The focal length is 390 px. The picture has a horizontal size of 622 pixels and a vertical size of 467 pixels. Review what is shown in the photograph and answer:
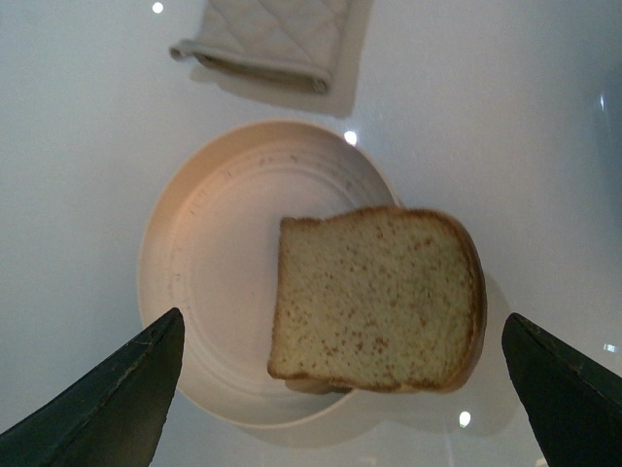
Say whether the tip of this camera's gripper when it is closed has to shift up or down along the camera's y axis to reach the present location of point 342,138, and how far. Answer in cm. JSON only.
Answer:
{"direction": "up", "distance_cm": 9.2}

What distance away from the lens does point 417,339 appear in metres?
0.207

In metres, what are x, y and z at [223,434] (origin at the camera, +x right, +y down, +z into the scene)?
(-0.068, 0.153, 0.300)

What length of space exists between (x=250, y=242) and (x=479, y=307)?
0.601 ft

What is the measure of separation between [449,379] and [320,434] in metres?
0.125

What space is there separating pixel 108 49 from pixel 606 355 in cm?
54.5

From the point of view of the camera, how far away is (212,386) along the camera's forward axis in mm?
292

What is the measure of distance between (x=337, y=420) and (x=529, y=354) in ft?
0.695

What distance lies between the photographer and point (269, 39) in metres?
0.313

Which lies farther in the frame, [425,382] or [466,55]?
[466,55]

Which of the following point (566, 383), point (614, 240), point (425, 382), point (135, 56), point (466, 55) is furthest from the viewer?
point (135, 56)

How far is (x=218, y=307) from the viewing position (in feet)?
1.030

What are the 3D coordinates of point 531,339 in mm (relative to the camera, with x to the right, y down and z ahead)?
(51, 23, 89)

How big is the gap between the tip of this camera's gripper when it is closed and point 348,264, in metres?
0.146

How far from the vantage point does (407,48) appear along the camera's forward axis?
307mm

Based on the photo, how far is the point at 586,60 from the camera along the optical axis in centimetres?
25.9

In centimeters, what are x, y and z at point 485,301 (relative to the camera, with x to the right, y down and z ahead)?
(9.2, 3.3, 20.4)

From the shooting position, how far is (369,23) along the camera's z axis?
12.77 inches

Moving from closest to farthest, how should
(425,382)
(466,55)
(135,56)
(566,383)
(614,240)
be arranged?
(566,383)
(425,382)
(614,240)
(466,55)
(135,56)

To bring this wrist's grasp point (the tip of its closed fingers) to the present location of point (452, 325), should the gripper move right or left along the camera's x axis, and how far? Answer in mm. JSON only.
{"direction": "right", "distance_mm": 65}

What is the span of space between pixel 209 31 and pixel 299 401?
313 mm

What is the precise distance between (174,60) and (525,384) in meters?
0.424

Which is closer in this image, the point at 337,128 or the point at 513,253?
the point at 513,253

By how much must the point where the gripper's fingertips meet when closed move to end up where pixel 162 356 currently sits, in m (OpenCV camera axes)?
(-0.041, 0.004, -0.014)

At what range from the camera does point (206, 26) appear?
1.112 feet

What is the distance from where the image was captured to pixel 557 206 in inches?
9.79

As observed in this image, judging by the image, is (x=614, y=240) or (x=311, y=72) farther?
(x=311, y=72)
